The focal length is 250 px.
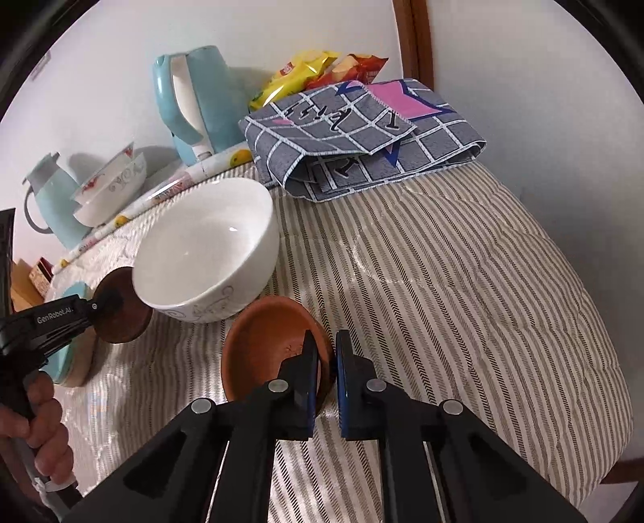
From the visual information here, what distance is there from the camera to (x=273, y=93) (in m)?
0.32

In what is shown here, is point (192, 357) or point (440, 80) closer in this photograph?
point (192, 357)

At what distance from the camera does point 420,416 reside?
0.212 ft

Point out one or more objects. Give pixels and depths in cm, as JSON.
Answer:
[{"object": "white bowl", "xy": [209, 246], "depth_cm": 19.8}]

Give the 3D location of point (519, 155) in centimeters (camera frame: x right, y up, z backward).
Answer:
(30.2, 18.7, -26.9)

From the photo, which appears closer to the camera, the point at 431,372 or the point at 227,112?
the point at 431,372

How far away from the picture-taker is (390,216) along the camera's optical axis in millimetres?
211

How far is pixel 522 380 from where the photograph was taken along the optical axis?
113 mm

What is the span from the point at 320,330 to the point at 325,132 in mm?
229

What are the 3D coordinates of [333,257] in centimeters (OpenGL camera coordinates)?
(0.5, 1.4, -19.6)

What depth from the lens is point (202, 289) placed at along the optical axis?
0.599 feet

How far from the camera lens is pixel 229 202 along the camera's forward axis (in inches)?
7.51

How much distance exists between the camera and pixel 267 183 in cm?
25.7

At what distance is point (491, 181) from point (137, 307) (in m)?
0.37

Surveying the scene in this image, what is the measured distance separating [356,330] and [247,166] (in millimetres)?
277

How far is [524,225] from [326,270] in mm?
197

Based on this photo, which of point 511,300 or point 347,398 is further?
point 511,300

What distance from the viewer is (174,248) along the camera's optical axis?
0.604ft
